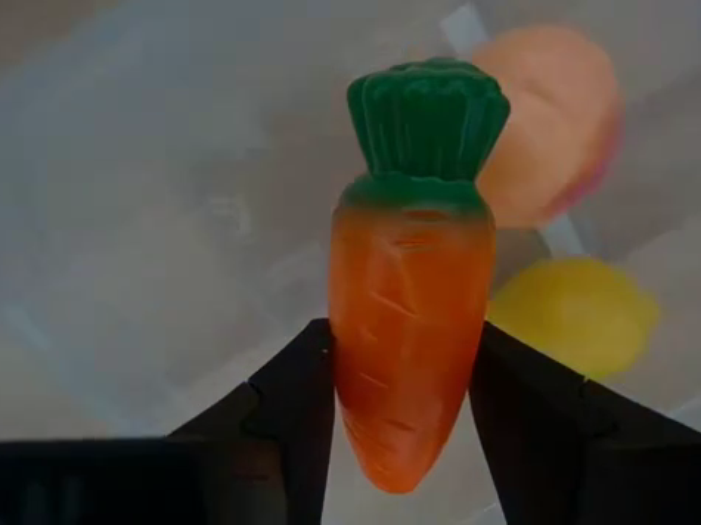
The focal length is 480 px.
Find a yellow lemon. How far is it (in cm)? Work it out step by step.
Location: (576, 313)
Opposite edges: (516, 275), (646, 346)
Size in pixels = sqrt((646 - 516)^2 + (346 - 275)^2) = 148 px
True size: about 4.5 cm
Depth = focal length * true size / size in pixels = 480 * 4.5 / 148 = 14.6 cm
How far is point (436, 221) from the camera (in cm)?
7.9
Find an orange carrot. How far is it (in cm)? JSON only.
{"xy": [409, 341], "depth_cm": 8.4}
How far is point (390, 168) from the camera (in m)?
0.085
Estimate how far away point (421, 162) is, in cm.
8.2
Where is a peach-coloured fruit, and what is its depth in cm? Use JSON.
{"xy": [554, 120], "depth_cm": 12.2}
